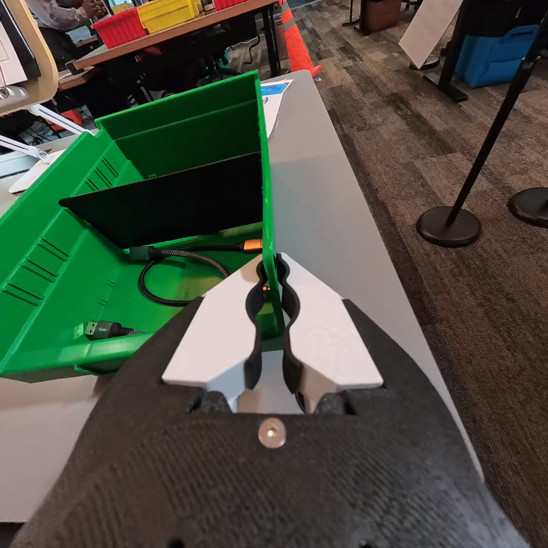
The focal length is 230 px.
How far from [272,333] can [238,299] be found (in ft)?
0.162

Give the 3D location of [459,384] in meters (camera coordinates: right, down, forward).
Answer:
(0.581, 0.346, 0.722)

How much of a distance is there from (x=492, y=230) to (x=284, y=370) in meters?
1.346

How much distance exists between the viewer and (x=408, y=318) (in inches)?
6.65

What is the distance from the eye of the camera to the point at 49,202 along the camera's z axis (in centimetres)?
21.1

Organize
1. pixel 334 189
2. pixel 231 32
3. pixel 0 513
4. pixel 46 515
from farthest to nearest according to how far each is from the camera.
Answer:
pixel 231 32 > pixel 334 189 > pixel 0 513 > pixel 46 515

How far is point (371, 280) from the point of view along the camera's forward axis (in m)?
0.193

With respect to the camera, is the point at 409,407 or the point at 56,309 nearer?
the point at 409,407

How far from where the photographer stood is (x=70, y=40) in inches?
70.82

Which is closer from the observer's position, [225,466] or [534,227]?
[225,466]

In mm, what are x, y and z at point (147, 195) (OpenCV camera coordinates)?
(-118, -74, 215)

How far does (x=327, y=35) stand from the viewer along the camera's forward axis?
3.428m

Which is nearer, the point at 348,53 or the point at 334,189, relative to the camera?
the point at 334,189

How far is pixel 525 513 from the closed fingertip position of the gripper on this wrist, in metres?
0.935

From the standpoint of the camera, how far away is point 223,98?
274 millimetres

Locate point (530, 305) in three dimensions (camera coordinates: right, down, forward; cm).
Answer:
(89.9, 11.1, 80.6)

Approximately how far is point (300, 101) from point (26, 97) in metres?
0.442

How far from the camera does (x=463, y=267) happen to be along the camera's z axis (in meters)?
0.936

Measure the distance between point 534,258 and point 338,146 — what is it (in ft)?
3.596

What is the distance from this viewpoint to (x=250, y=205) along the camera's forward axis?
0.232 m

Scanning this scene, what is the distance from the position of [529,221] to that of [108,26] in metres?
2.318

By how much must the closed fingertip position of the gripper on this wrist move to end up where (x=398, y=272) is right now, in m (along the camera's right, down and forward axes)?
(0.532, 0.008, 0.829)

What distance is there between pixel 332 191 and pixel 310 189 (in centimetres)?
2.7

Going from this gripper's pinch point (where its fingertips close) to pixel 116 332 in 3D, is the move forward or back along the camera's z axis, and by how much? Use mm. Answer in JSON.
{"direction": "forward", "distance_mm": 53}

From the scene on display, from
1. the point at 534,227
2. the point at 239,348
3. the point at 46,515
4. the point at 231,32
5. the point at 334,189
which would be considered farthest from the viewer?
the point at 231,32

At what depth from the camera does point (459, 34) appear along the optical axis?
5.000 ft

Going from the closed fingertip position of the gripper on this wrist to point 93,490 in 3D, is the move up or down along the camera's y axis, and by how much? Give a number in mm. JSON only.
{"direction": "down", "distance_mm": 54}
